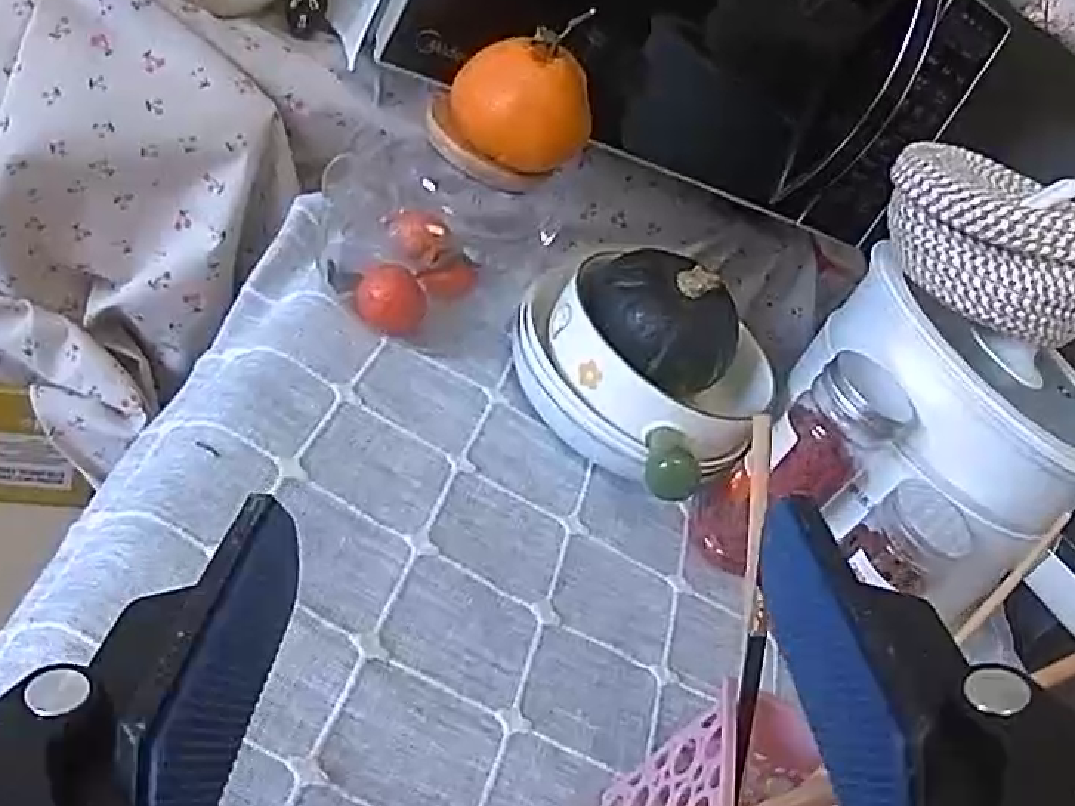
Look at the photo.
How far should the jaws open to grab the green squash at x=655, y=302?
I'd put it at 4.1 in.
